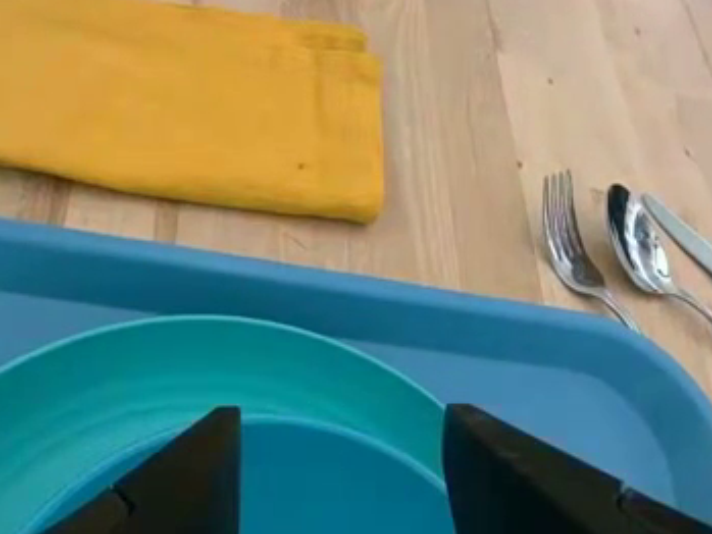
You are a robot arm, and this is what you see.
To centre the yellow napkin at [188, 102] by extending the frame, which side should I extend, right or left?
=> left
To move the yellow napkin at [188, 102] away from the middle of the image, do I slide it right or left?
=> left
